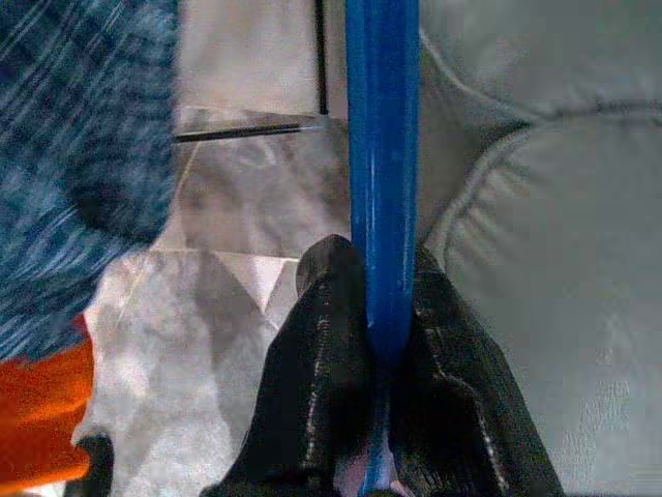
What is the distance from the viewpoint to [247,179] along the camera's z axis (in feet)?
2.63

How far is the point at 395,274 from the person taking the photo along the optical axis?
0.06 meters

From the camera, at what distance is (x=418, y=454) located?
6.3cm

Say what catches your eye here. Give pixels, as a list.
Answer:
- blue hanger (383, 155)

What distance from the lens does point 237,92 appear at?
2.770 feet

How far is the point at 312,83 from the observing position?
2.744 ft

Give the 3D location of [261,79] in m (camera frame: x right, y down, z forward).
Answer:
(-0.138, -0.332, 0.848)

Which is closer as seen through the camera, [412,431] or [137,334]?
[412,431]

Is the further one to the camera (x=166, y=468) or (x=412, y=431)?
(x=166, y=468)

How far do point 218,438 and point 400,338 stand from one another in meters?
0.71

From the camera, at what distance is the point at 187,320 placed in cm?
73.9

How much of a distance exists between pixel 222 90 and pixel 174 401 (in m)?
0.59

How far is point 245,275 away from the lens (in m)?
0.75

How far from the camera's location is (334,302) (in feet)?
0.23

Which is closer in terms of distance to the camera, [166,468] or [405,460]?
[405,460]

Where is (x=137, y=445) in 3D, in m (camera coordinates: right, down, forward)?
(-0.317, 0.332, 0.690)

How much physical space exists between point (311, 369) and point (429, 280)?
0.090ft

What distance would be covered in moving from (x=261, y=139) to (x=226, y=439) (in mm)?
541
